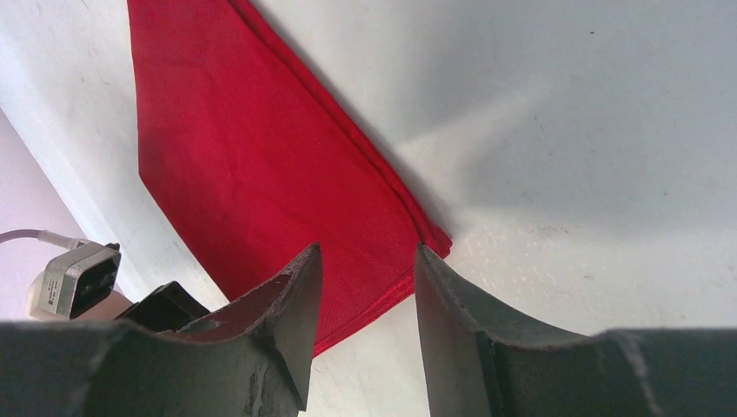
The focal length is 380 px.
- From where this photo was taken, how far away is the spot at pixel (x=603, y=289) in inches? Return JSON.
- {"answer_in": 5.2}
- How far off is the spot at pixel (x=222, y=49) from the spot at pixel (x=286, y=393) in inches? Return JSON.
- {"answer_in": 7.1}
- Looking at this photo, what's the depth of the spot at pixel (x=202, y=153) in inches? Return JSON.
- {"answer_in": 10.4}
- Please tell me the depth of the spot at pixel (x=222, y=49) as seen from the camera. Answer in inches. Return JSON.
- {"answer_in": 7.8}
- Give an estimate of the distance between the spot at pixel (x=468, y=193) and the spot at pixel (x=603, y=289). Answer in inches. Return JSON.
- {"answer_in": 2.3}
